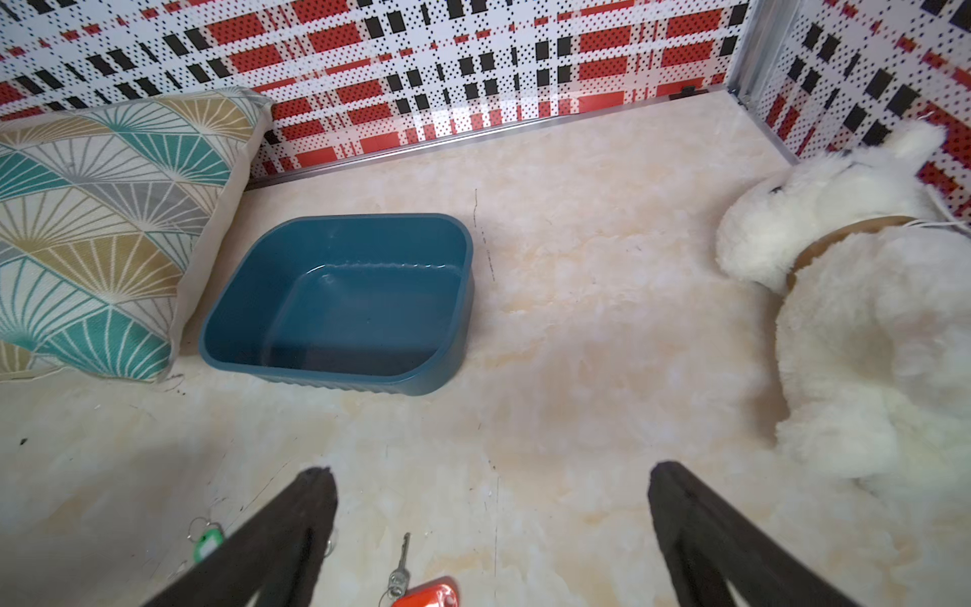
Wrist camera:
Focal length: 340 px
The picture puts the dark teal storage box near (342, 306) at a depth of 380 mm.
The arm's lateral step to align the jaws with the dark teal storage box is 167 mm to the left.
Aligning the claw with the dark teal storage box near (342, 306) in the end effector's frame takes 167 mm to the left and 90 mm down.
